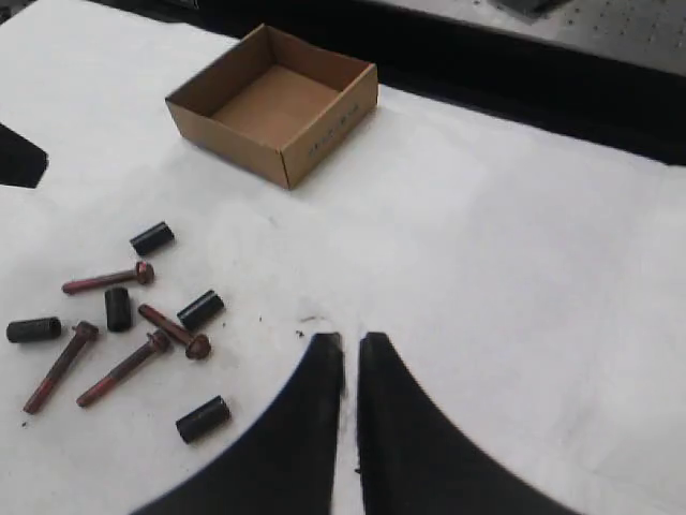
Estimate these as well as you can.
object width the cardboard box (cm) = 16.0
the copper bolt at column 87, row 333 → the cardboard box at column 277, row 102 length (cm) = 30.5
